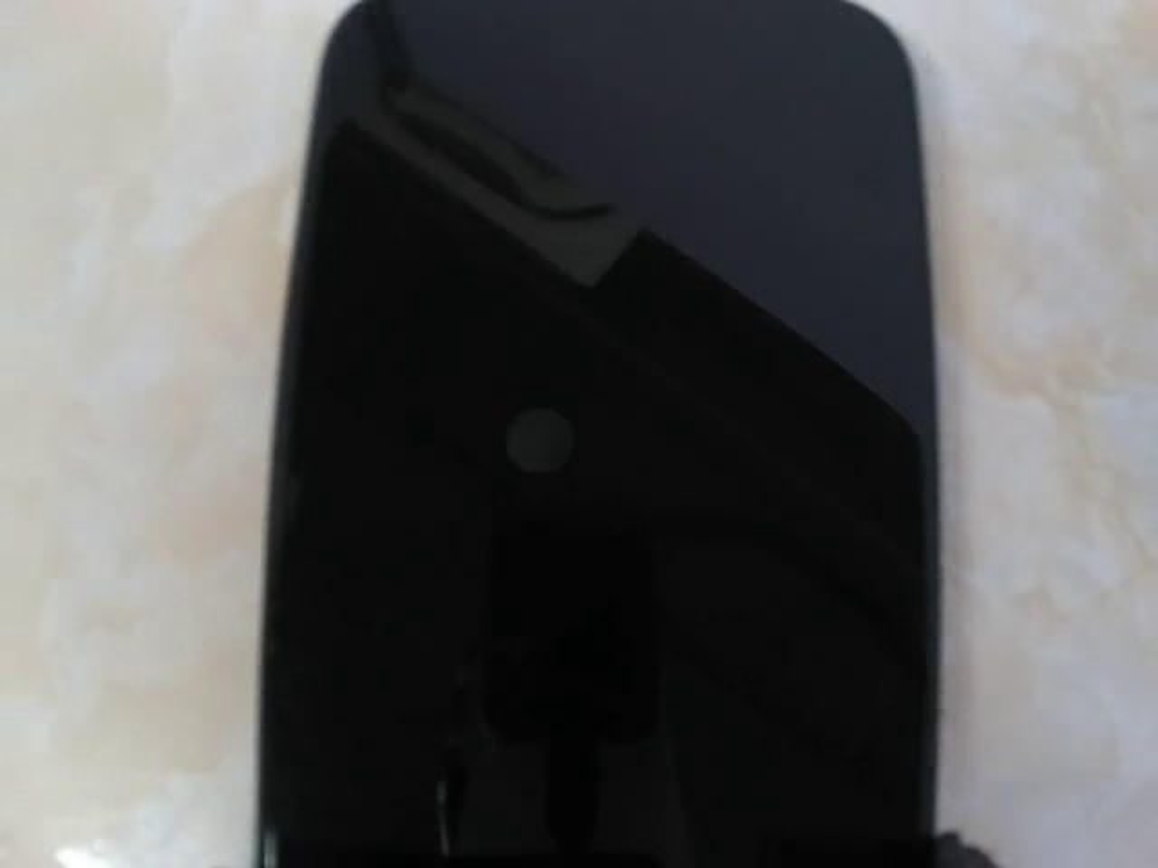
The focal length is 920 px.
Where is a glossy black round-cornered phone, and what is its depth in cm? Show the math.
Location: (596, 452)
Endpoints: (275, 434), (936, 434)
Apparent size = 936 - 275 = 661 px
Real size ≈ 7.2 cm
Depth = focal length · real size / apparent size = 920 · 7.2 / 661 = 10.0 cm
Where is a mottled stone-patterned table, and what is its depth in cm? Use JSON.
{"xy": [127, 362], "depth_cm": 10.6}
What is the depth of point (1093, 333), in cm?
10.7
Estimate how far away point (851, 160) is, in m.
0.101
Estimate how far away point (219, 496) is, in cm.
10.3
